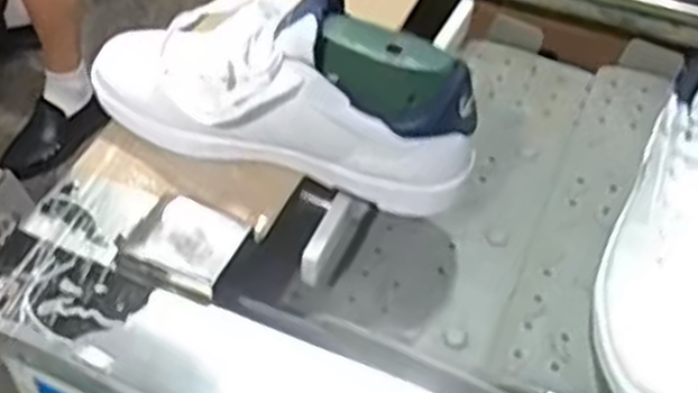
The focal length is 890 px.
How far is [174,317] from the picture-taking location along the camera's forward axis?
56.7 cm

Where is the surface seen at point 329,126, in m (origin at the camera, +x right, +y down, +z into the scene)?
(-0.013, -0.046, 0.581)

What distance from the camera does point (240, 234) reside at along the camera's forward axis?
0.595 meters

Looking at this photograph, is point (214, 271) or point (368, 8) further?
point (368, 8)

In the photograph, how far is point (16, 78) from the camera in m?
1.792

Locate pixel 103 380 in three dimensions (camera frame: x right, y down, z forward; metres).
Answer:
(-0.155, 0.117, 0.555)

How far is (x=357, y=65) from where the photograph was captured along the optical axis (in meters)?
0.571

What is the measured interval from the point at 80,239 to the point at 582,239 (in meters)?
0.370

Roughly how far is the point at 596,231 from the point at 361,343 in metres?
0.222

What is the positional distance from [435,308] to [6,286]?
30.1cm

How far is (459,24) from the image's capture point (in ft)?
2.535

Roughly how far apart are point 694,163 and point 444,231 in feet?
0.618

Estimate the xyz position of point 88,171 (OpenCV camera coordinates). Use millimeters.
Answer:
(-193, -18, 642)

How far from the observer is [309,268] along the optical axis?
61.8 cm

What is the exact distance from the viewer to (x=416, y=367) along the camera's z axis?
0.559 metres

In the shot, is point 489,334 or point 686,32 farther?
point 686,32

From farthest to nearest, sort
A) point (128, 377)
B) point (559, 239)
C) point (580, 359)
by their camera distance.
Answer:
point (559, 239), point (580, 359), point (128, 377)

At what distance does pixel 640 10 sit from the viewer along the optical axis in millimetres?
831

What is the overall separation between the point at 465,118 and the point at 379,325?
163 mm

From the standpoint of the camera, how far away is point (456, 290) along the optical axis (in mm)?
664

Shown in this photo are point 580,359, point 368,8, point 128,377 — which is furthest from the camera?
point 368,8

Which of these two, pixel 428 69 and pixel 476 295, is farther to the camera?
pixel 476 295

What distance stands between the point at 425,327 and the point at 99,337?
0.229 metres
